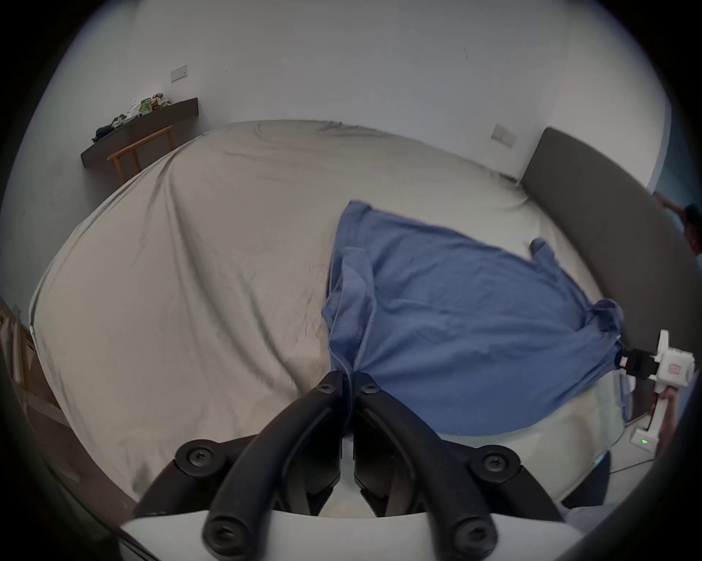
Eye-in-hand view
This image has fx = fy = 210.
Point (419, 205) sits deeper in the scene than point (186, 269), by 8.2 inches.
Point (515, 271) is at a depth of 13.6 inches.
From where the picture was taken, point (280, 107) is about 35.9 inches away.
Point (334, 110) sits 36.6 inches from the camera.
From the look of it, point (346, 242) is 12.4 inches from the camera.
